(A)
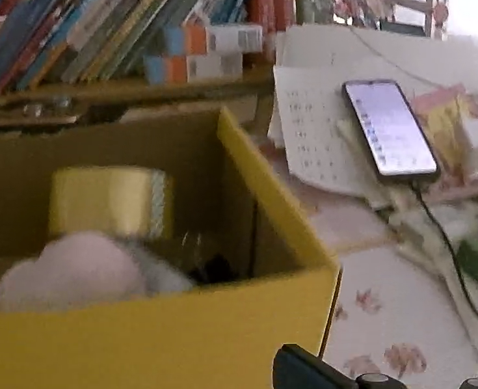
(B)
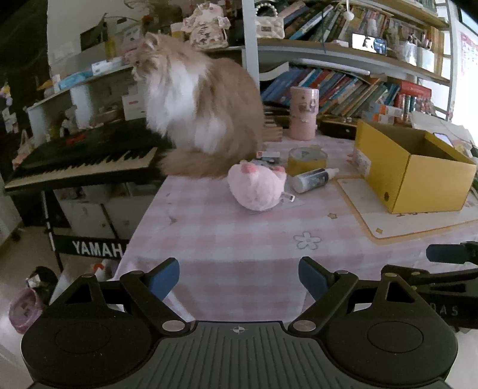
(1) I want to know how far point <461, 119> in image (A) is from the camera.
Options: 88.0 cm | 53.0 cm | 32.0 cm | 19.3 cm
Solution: 53.0 cm
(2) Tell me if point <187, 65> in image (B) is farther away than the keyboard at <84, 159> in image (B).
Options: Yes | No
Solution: No
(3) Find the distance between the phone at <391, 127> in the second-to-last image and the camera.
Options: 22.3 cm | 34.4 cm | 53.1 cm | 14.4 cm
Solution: 53.1 cm
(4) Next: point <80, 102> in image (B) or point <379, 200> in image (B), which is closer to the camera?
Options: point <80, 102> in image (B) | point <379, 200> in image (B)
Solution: point <379, 200> in image (B)
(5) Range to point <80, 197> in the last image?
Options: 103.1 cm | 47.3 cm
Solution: 103.1 cm
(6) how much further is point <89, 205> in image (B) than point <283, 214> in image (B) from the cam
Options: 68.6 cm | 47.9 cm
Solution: 68.6 cm
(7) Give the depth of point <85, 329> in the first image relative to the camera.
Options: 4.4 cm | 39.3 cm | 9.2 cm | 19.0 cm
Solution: 19.0 cm
